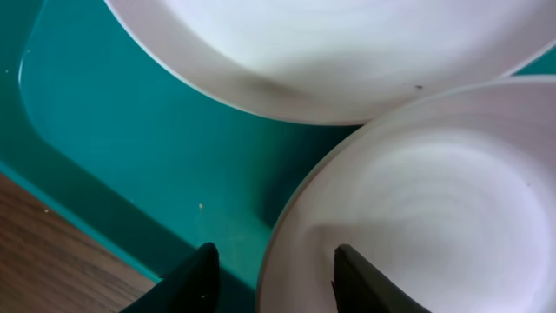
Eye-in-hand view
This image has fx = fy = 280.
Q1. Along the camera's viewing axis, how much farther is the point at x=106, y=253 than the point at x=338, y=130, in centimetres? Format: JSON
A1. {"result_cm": 2.4}

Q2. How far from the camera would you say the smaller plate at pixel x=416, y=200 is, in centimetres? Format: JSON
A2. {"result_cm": 10.4}

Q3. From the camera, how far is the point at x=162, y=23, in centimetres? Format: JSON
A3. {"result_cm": 10.9}

